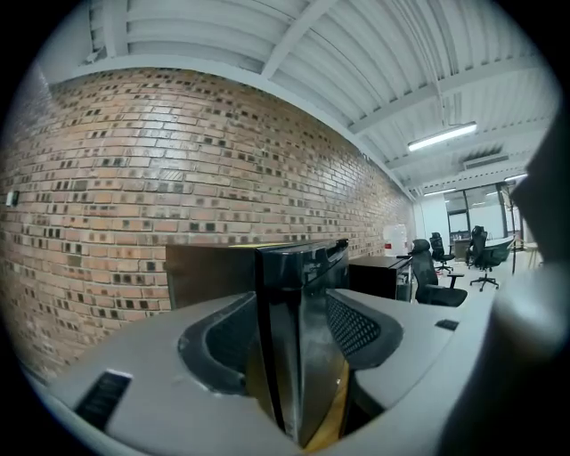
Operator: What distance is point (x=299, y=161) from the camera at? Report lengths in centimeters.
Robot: 98.8
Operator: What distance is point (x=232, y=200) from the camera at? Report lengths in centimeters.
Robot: 68.0
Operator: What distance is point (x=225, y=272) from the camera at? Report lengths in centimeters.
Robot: 11.5
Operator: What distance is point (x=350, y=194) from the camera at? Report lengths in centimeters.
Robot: 136.1
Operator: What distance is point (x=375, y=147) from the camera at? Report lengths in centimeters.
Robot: 223.0
